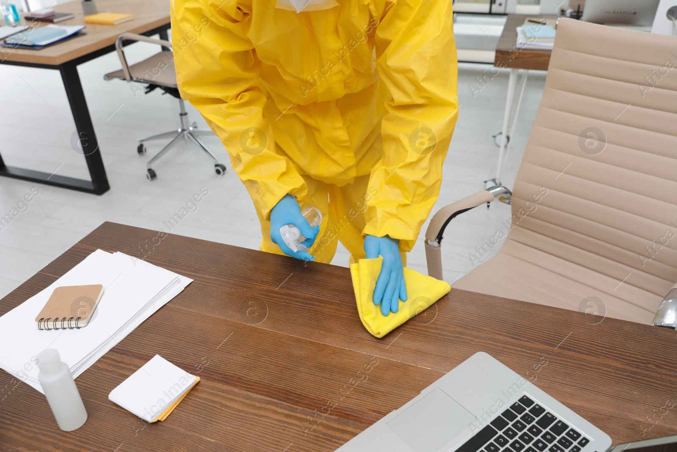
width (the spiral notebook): 0.1 meters.
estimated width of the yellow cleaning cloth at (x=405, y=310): 0.2 meters.
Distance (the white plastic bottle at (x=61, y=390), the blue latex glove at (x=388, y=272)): 0.6 meters.
